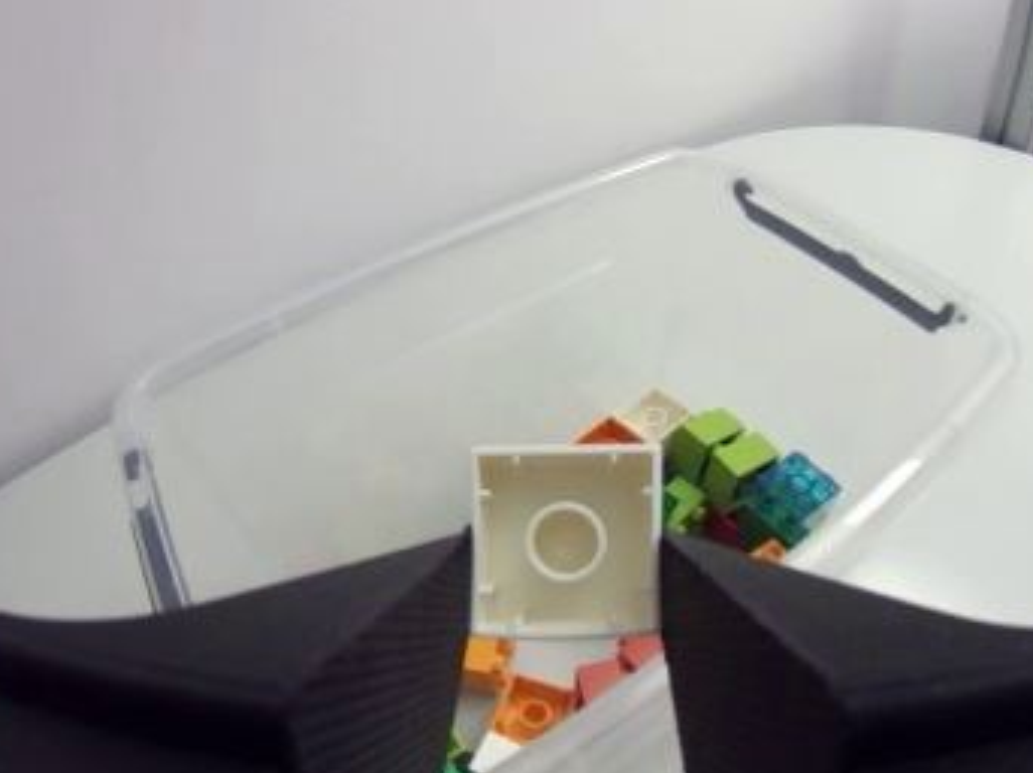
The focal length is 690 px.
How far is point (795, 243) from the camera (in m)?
0.289
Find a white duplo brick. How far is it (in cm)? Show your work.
Pixel: (566, 538)
Endpoints: (567, 445), (567, 638)
Apparent span = 638 − 445 = 193 px
Physical span ≈ 3.3 cm
Distance from the camera = focal length × physical span ÷ apparent span = 690 × 3.3 ÷ 193 = 11.8 cm
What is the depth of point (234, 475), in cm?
24.5
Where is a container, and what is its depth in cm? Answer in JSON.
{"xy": [919, 381], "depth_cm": 26.0}
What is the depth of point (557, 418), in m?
0.347
